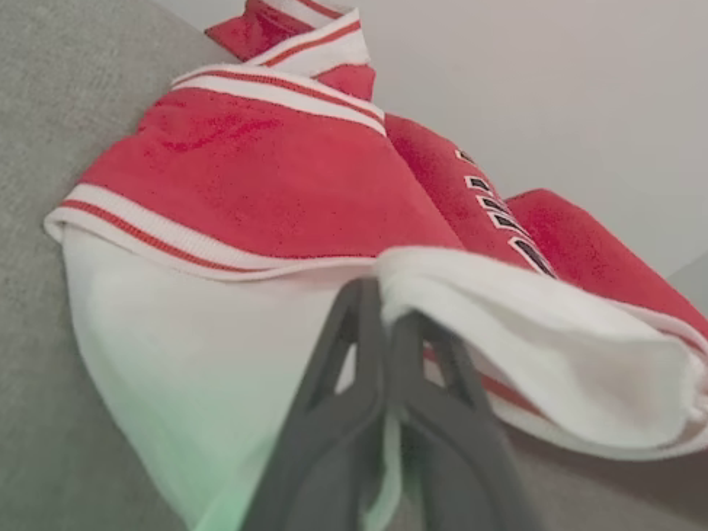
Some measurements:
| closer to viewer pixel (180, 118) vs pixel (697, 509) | Pixel (180, 118). |
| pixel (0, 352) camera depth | 15.7 centimetres. |
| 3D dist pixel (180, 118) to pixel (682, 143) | 48.0 centimetres. |
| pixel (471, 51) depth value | 51.7 centimetres. |
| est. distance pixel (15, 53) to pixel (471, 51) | 37.5 centimetres. |
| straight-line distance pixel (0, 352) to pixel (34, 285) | 1.9 centimetres. |
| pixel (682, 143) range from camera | 56.8 centimetres. |
